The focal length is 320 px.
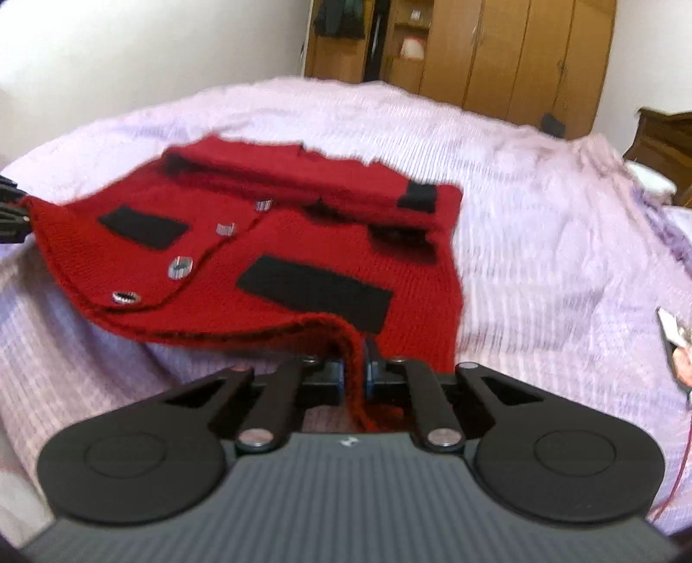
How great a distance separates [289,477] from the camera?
46 millimetres

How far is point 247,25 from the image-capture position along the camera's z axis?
2111 mm

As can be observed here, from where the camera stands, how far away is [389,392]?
93mm

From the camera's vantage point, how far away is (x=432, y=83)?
95.20 inches

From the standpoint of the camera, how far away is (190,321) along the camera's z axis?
168mm

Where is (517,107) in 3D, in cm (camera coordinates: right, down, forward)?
(142.9, -137.7, 223.5)

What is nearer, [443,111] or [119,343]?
[119,343]

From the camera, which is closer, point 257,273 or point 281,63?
point 257,273

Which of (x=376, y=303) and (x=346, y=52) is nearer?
(x=376, y=303)

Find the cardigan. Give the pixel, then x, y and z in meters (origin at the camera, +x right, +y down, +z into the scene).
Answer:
[302,259], at (-0.040, -0.007, 0.267)

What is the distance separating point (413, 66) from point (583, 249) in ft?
9.19

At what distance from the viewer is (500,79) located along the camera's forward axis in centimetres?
216.7

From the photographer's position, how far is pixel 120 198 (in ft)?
1.03

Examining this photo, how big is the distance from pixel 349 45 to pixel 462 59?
1.20 meters

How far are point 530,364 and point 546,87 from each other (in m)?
2.90

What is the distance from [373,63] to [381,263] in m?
3.31

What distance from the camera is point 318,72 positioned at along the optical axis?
3.09m

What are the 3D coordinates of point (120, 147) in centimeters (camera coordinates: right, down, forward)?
(-46.1, -24.2, 49.0)
